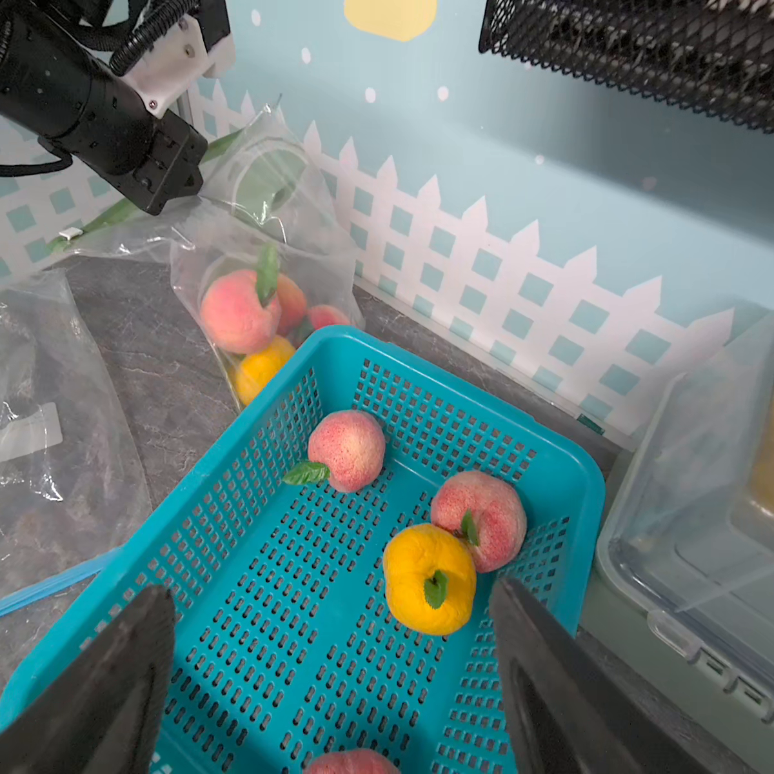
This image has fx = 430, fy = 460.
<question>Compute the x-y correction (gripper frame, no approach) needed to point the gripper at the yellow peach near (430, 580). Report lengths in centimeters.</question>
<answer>7.3 right and 18.6 down</answer>
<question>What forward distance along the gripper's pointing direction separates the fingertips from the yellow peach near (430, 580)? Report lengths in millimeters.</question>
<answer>164</answer>
